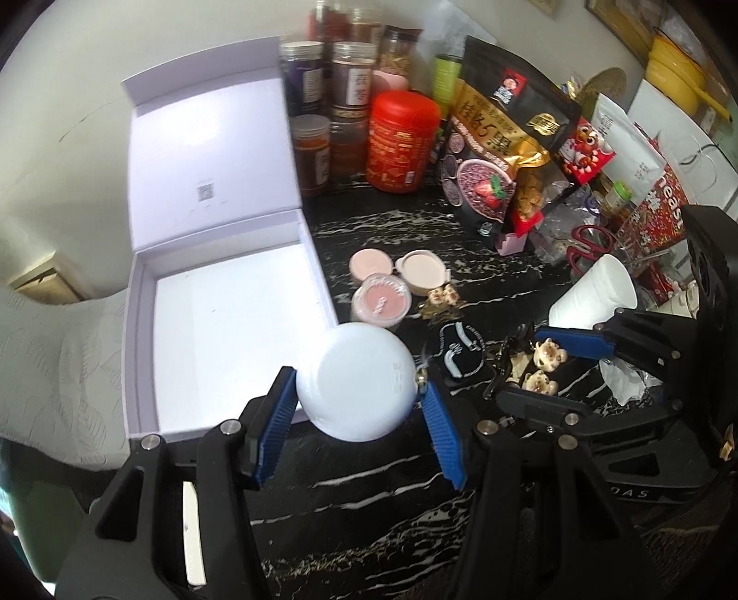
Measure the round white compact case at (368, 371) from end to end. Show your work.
Actual size ≈ 4.8 cm
Opposite edges: (315, 425), (400, 340)
Size in pixels = √((400 - 315)² + (425 - 340)²) = 120 px
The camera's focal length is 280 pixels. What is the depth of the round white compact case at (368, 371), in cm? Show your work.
Distance = focal length × actual size / size in pixels = 280 × 4.8 / 120 = 11.2 cm
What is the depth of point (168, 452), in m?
0.06
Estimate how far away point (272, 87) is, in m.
0.29
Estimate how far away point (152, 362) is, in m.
0.26
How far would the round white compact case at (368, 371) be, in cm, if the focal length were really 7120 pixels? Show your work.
Distance = focal length × actual size / size in pixels = 7120 × 4.8 / 120 = 284.8 cm
